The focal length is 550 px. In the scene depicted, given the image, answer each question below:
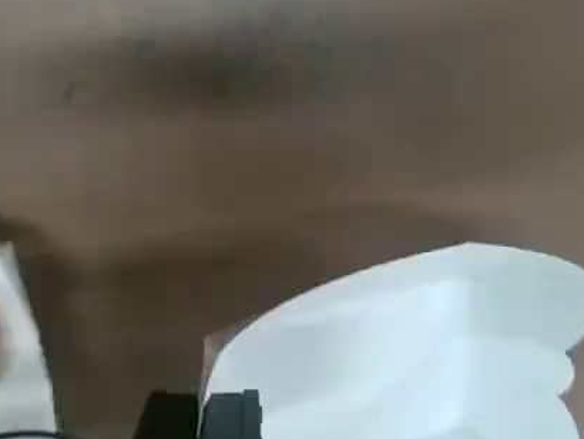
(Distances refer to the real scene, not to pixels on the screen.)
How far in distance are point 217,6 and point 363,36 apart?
6.1 cm

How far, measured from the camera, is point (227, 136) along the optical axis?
0.235 m

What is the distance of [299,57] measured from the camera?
231 mm

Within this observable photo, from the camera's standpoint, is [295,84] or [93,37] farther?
[295,84]

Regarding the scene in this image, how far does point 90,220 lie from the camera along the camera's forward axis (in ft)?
0.767

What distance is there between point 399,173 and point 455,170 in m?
0.027

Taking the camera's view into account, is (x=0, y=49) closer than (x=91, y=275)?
Yes

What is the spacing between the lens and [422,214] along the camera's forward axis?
0.266 m

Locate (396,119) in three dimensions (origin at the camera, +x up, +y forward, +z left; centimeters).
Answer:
(4.4, 24.8, -4.5)

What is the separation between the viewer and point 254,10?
0.221 meters

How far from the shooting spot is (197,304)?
257mm

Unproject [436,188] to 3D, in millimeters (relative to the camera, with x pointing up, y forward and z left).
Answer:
(14, 263, -66)

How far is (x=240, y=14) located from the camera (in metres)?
0.221

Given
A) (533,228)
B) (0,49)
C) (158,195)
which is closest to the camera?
(0,49)

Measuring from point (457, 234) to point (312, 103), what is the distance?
98mm

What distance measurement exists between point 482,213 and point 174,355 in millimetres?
164

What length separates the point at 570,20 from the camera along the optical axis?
0.250 metres

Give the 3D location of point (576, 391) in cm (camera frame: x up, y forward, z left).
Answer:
(-9.8, 32.4, -16.1)

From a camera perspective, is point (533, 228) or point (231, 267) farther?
point (533, 228)

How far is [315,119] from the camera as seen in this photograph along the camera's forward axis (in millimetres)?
240

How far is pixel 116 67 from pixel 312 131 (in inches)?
3.37

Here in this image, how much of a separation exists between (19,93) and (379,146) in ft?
0.502

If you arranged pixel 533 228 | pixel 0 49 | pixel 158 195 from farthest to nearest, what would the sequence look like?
pixel 533 228 > pixel 158 195 > pixel 0 49
